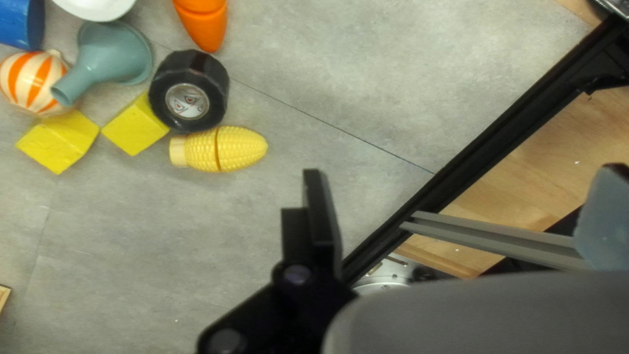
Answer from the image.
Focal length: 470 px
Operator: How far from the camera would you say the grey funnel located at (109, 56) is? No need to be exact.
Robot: The depth is 31 cm.
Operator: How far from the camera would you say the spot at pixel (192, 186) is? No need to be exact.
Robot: The depth is 43 cm.
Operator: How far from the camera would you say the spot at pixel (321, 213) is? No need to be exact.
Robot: The depth is 12 cm.
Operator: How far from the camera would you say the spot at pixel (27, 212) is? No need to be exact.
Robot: The depth is 45 cm.
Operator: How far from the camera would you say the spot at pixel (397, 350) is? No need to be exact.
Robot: The depth is 7 cm.
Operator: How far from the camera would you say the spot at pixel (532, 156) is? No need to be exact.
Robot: The depth is 41 cm.
